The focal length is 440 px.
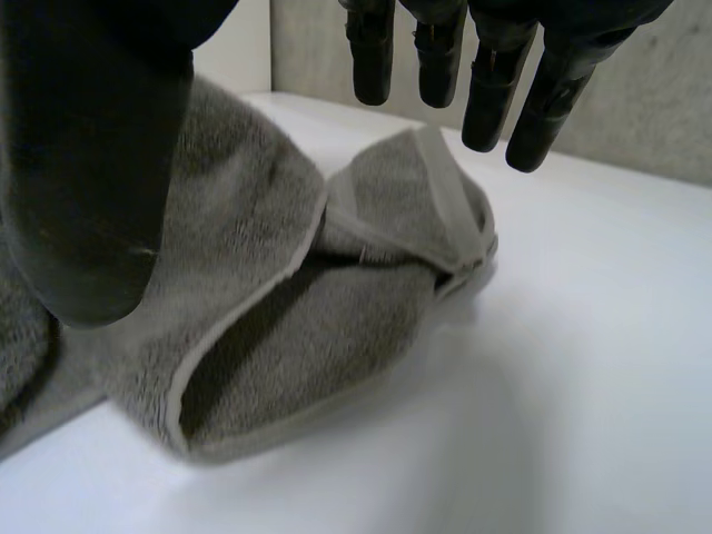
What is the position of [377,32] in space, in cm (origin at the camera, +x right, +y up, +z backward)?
(0.8, 7.3, -13.7)

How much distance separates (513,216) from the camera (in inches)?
14.91

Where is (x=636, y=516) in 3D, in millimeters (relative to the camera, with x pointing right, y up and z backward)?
(98, -88, -150)

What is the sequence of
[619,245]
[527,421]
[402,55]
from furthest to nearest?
[402,55]
[619,245]
[527,421]

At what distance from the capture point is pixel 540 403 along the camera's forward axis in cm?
19.1

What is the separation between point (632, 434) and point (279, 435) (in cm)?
14.4

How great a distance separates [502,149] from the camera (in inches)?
24.48

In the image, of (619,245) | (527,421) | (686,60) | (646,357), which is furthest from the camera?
(686,60)

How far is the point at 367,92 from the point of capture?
16.1 centimetres

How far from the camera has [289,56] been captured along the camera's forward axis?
894 mm

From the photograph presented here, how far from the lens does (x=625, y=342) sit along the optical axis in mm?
231

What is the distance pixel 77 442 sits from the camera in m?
0.162

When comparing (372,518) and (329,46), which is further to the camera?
(329,46)

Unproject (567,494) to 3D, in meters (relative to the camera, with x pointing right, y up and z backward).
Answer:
(0.077, -0.083, -0.155)

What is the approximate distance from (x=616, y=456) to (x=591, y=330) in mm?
83

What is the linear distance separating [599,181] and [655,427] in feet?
1.336

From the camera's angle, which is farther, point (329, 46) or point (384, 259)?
point (329, 46)

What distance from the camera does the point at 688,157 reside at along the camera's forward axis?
54.6 cm

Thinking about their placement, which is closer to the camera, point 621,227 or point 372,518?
point 372,518

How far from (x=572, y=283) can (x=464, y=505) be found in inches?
7.14

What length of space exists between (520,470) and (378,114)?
0.720m

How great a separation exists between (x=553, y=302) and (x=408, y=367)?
4.42 inches

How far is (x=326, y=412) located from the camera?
0.181m
